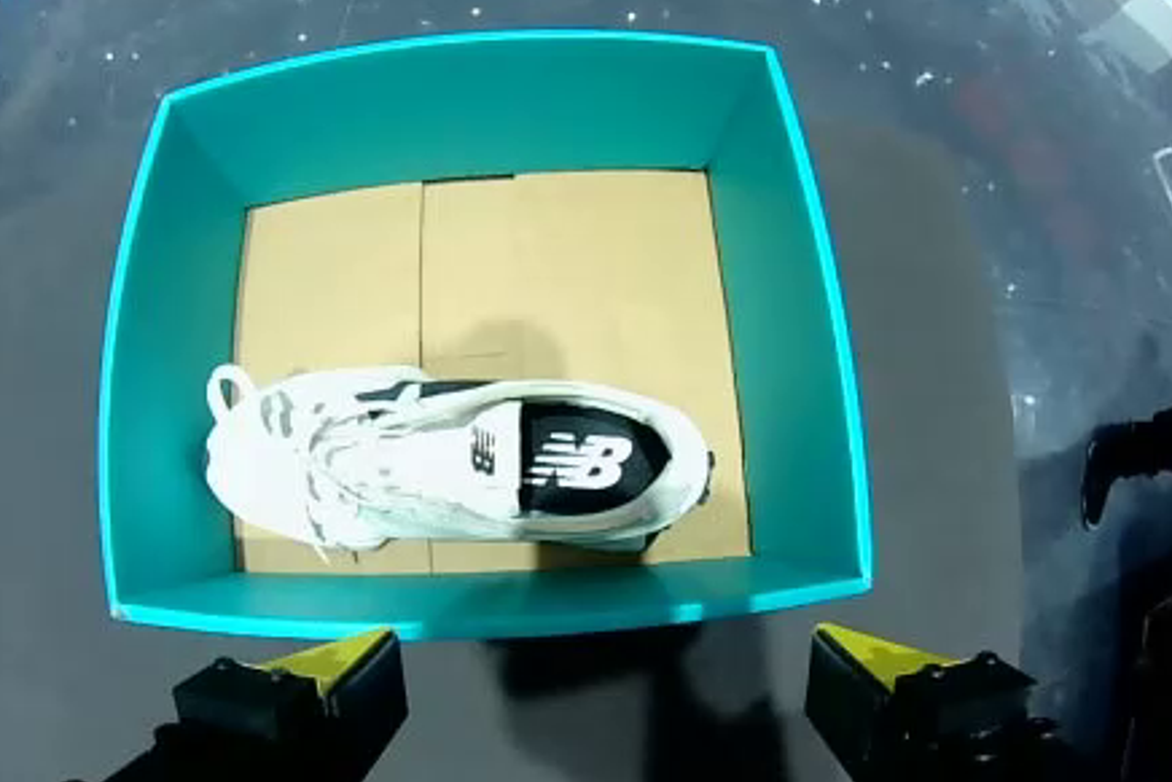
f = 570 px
How wide does the shoe at pixel (388,452) measure?
Approx. 0.074 m
Does the teal shoebox at pixel (536,98) or the shoe at pixel (388,452) sit farther from the camera?
The teal shoebox
How distant is the shoe at pixel (388,452) from the teal shoebox at pixel (536,98)?
Approx. 0.224 m
